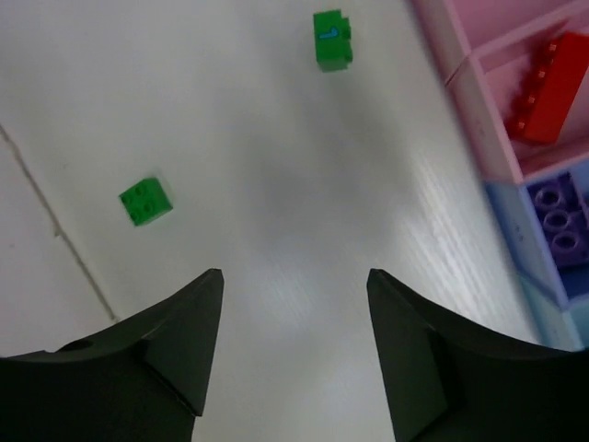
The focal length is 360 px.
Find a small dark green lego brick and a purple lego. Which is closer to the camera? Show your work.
Small dark green lego brick: at (145, 202), depth: about 30.7 cm
Purple lego: at (561, 207), depth: about 21.7 cm
Comparison: 21.7 < 30.7
Answer: purple lego
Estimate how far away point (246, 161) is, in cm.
30.3
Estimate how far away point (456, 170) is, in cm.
26.9
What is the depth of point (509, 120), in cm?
25.2
